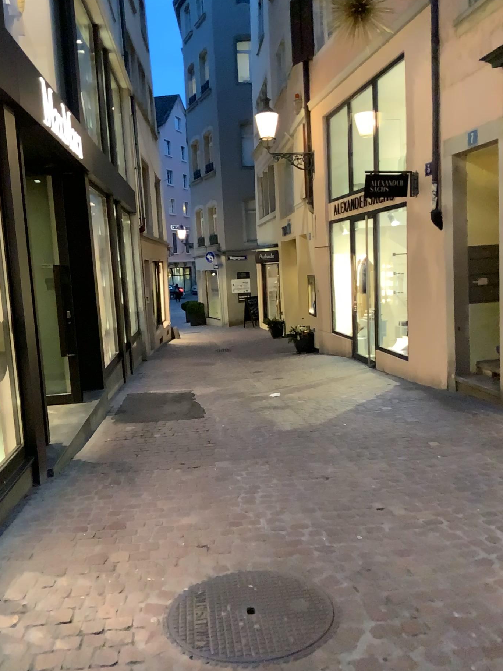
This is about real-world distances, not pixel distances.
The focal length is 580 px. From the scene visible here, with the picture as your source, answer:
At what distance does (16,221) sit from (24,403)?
1260 millimetres

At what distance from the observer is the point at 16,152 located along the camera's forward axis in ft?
13.1

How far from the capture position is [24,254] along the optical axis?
4.10 metres

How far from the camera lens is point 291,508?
11.6 feet

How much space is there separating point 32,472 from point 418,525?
8.46ft

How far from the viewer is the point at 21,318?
4.04 m

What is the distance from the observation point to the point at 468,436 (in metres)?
4.90

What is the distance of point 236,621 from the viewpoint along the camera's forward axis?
7.69ft

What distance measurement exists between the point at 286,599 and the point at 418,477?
1796mm

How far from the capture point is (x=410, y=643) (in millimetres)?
2145

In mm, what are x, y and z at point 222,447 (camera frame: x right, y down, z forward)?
(-244, 956, 4976)

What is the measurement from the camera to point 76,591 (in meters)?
2.62

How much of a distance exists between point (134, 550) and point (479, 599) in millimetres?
1660

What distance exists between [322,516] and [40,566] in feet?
5.02

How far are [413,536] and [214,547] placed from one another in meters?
1.04

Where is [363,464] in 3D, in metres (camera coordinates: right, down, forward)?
(0.84, 0.96, 4.36)

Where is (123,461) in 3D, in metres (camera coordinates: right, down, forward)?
(-1.00, 0.99, 4.58)

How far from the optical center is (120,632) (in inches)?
90.4
